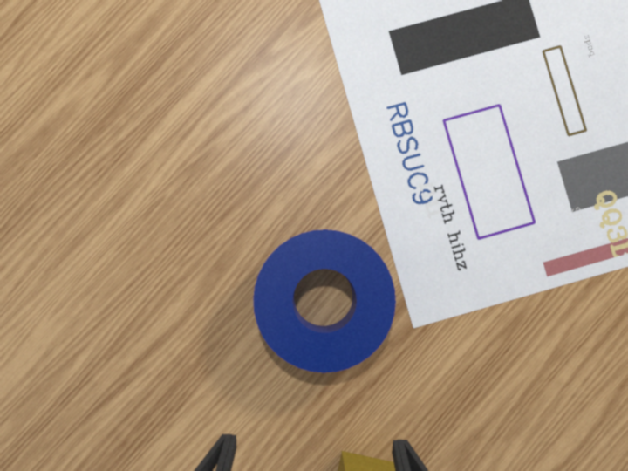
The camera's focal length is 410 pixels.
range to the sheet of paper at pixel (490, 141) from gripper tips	18.5 cm
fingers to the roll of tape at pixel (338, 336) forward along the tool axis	8.5 cm
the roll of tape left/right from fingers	1.1 cm right
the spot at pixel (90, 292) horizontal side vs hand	left
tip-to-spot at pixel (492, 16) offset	9.6 cm right, then 13.6 cm up, then 16.7 cm forward
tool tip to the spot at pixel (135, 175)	17.1 cm
